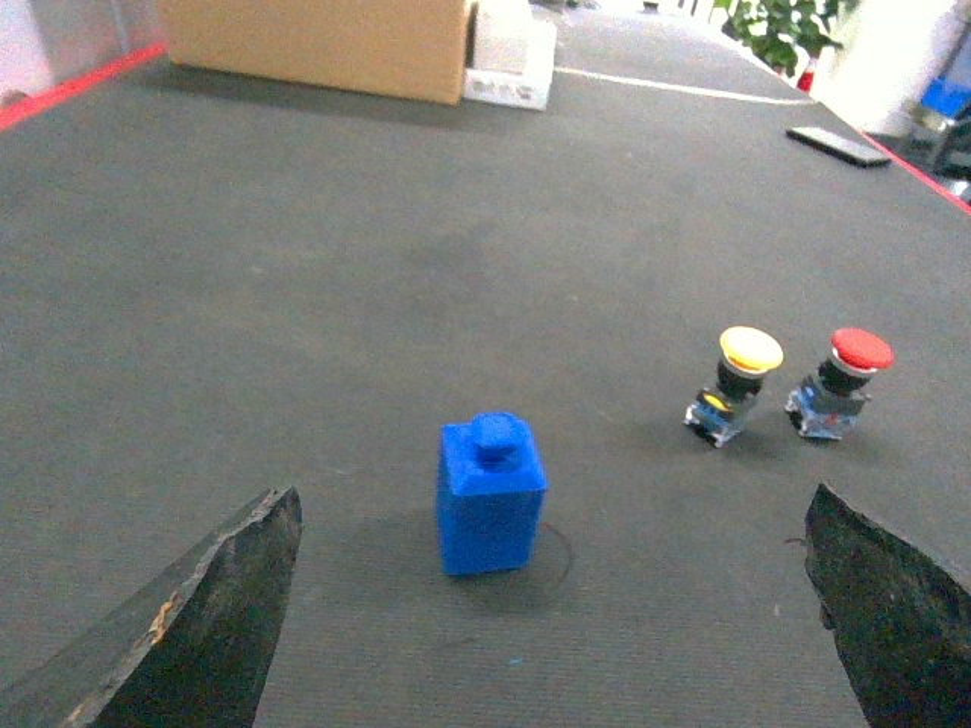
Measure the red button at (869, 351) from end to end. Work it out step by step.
Real size ≈ 4.1 cm
Edge pixels: (831, 339), (894, 360)
Size in the image = √((894 − 831)² + (360 − 339)²) = 66 px
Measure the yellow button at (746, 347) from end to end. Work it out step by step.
Real size ≈ 4.0 cm
Edge pixels: (719, 340), (782, 358)
Size in the image = √((782 − 719)² + (358 − 340)²) = 66 px
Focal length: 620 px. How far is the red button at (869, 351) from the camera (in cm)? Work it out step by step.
Depth = focal length × real size ÷ size in the image = 620 × 4.1 ÷ 66 = 38.5 cm
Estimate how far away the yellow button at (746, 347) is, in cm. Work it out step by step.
Depth = focal length × real size ÷ size in the image = 620 × 4.0 ÷ 66 = 37.6 cm
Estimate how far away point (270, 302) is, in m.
0.502
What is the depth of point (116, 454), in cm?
36.2
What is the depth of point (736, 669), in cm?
30.5
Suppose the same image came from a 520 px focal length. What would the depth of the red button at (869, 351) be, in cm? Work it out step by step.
Depth = focal length × real size ÷ size in the image = 520 × 4.1 ÷ 66 = 32.3 cm
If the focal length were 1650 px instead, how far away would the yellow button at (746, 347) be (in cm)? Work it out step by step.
Depth = focal length × real size ÷ size in the image = 1650 × 4.0 ÷ 66 = 100.0 cm
